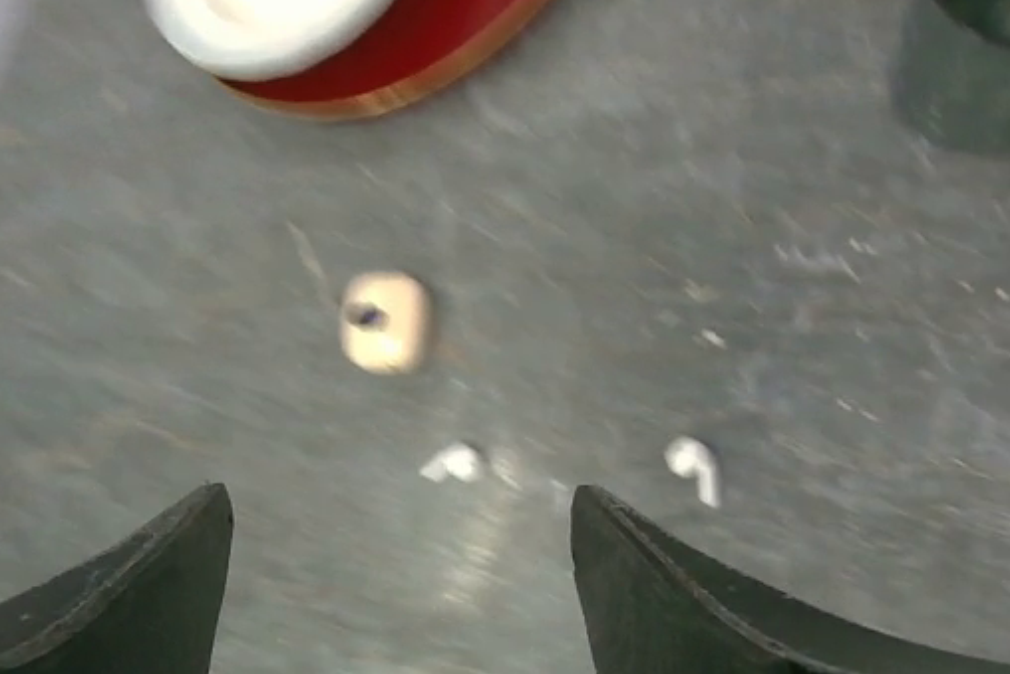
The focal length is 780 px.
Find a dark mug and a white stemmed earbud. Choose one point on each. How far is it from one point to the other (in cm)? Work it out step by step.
Dark mug: pixel (973, 68), depth ~ 28.7 cm
White stemmed earbud: pixel (688, 456), depth ~ 36.2 cm
Gap in the image plane ~ 17.0 cm
Depth gap = 36.2 - 28.7 = 7.5 cm
Total distance = sqrt(gap in the image plane**2 + depth gap**2) = sqrt(17.0**2 + 7.5**2) = 18.6 cm
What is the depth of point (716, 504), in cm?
35.8
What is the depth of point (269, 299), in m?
0.48
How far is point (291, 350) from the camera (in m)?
0.46
